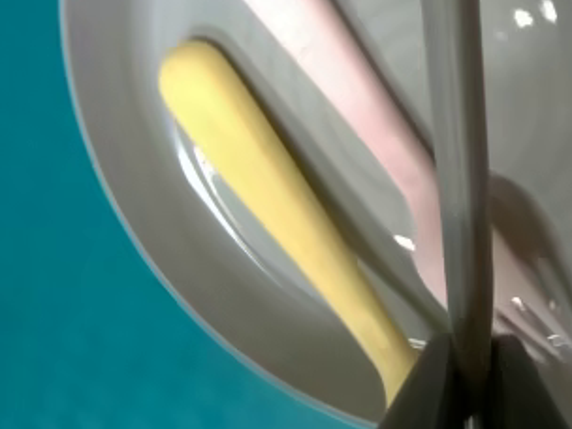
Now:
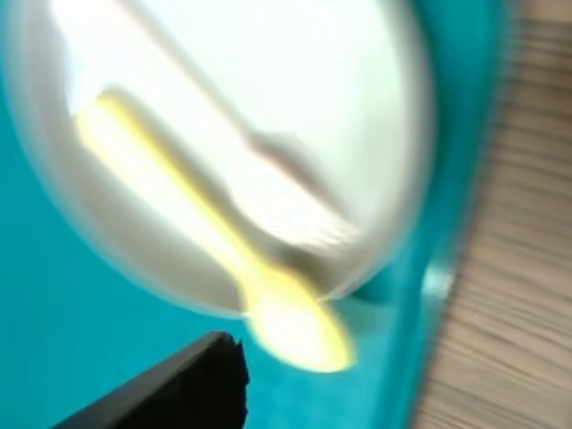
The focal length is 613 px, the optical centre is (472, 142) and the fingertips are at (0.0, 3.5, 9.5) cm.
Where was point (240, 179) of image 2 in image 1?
[399, 226]
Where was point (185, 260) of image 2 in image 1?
[270, 302]
